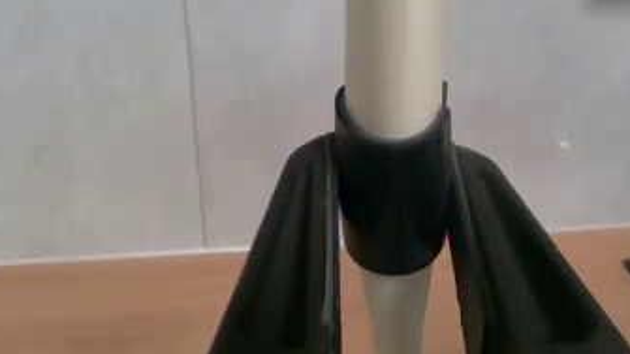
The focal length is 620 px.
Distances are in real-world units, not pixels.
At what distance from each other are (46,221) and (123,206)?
0.298 ft

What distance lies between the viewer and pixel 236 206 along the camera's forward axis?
29.13 inches

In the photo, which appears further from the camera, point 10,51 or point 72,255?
point 72,255

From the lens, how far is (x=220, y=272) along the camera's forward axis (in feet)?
2.242

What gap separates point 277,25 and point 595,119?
0.403m

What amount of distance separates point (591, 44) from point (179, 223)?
1.713 feet

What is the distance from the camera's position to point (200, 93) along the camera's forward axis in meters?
0.663

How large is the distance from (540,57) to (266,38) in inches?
12.15

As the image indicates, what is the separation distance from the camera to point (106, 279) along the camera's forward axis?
26.18 inches

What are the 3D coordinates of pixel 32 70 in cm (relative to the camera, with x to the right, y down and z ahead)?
(-28.4, -10.7, 63.2)

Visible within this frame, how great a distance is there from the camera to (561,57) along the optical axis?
68.5 cm

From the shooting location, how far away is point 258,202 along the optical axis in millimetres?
741

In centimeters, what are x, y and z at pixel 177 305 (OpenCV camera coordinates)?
(-14.1, 13.3, 63.5)

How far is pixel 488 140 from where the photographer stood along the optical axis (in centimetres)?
72.7

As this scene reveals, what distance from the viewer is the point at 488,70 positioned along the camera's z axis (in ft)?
2.240

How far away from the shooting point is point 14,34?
61.2cm

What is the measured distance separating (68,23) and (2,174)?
19.3cm

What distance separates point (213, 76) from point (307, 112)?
109 mm

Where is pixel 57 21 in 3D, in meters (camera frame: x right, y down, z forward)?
(-0.250, -0.151, 0.610)
